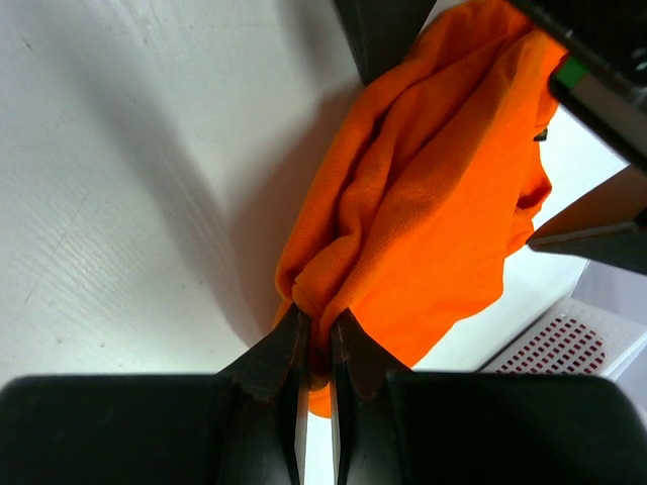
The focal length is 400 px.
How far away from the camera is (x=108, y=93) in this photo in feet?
0.39

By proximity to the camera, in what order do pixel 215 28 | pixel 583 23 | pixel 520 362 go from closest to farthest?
pixel 583 23 < pixel 215 28 < pixel 520 362

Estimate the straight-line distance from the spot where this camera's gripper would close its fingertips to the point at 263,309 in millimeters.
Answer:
82

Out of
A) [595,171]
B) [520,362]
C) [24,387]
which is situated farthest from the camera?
[520,362]

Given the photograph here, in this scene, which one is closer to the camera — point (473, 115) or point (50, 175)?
point (50, 175)

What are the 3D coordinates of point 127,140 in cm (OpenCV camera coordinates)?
(-6.4, -3.3, 13.1)

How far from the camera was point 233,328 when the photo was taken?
0.22 meters

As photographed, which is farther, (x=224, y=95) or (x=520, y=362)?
(x=520, y=362)

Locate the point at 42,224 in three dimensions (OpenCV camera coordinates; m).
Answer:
(-0.093, -0.005, 0.132)

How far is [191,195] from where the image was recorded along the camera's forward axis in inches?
6.15

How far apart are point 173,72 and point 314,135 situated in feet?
0.21

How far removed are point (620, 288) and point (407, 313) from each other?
0.47 meters

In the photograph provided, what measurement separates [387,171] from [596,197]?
0.07 metres

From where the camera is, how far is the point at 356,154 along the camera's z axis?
5.88 inches

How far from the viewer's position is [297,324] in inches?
4.21

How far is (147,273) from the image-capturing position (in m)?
0.17

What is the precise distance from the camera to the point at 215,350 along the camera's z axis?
22.0 centimetres

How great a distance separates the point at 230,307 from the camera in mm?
206

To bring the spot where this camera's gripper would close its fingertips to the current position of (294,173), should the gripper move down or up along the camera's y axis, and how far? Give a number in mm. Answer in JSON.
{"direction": "up", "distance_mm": 51}

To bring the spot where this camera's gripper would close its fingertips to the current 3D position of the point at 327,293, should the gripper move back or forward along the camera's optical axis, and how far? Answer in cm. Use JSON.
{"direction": "back", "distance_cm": 2.7}

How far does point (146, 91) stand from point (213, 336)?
0.13 meters

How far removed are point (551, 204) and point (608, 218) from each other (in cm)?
28.6

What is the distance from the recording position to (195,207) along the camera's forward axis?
160 mm

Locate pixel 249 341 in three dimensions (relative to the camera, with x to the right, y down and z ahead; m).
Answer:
(-0.016, 0.023, 0.093)

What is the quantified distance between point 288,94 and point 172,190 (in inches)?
2.27

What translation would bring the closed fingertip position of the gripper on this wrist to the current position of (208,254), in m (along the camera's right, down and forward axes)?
(-0.050, -0.015, 0.029)

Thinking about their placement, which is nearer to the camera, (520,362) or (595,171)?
(595,171)
